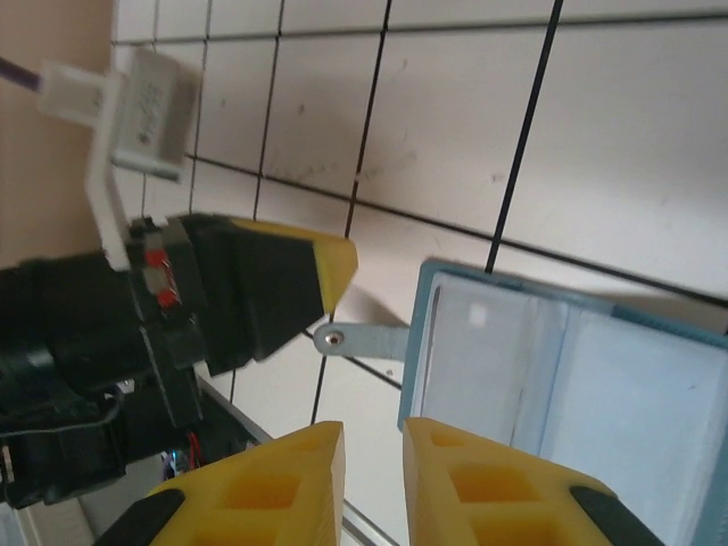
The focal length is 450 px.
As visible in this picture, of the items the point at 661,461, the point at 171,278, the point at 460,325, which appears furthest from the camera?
the point at 460,325

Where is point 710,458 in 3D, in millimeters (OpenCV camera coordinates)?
(128, 67, 165)

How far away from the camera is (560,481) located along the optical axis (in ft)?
0.209

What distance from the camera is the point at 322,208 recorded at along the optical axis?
0.997 feet

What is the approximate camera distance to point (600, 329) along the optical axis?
0.617 ft

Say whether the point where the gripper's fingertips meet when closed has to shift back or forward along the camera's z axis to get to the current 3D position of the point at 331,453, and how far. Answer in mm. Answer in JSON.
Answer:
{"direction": "back", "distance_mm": 19}

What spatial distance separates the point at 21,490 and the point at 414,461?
0.360 m

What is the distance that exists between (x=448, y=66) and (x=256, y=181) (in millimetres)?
175

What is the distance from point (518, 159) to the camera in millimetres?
214

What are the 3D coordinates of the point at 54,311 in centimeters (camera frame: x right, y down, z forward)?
(-11.2, 1.2, 16.1)

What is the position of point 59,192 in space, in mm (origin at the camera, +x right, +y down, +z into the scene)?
(-394, -110, 577)

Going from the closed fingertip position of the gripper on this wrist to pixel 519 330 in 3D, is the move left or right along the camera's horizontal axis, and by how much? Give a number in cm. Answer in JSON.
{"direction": "right", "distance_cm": 7.1}

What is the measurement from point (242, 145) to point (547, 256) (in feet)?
0.836

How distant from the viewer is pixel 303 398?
13.05 inches

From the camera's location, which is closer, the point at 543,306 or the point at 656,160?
the point at 656,160

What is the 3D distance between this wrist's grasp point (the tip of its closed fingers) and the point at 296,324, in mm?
110

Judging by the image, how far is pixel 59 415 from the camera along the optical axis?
18.1 cm

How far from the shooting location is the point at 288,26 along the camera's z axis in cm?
31.4

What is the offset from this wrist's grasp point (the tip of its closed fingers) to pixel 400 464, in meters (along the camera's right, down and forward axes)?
(0.021, 0.080, 0.181)

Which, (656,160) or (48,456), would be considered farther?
(48,456)

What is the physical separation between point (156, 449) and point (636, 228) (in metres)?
0.404

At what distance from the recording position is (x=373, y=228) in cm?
27.6

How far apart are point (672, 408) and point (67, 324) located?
0.229m

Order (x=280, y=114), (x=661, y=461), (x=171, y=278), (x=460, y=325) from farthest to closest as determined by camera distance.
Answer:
(x=280, y=114) → (x=460, y=325) → (x=661, y=461) → (x=171, y=278)

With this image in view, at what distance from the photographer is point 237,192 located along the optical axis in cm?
36.7

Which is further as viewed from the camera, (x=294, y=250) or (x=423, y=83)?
(x=423, y=83)

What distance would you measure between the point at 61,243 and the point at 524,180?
625 mm
